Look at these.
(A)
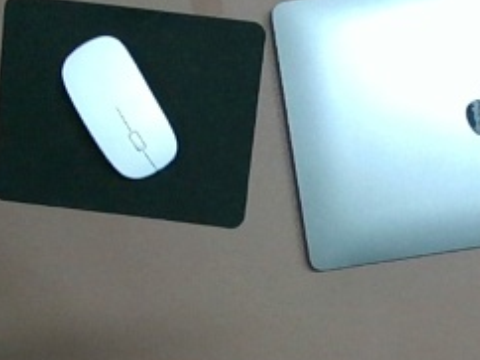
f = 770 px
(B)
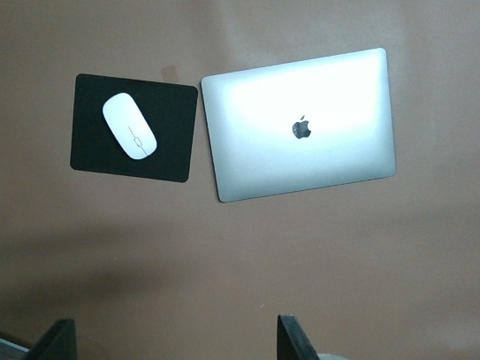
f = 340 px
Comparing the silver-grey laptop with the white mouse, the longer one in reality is the silver-grey laptop.
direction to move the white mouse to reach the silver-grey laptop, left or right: right
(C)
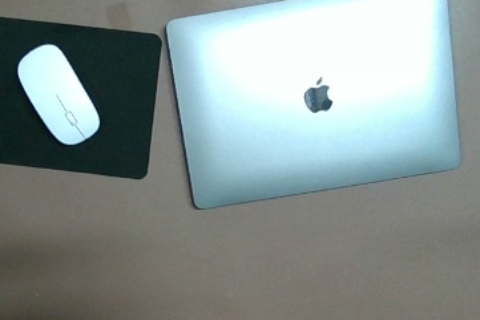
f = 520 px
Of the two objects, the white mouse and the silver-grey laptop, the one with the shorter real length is the white mouse.
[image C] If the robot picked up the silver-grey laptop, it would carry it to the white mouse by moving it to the left in the frame.
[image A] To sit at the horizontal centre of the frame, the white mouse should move right.
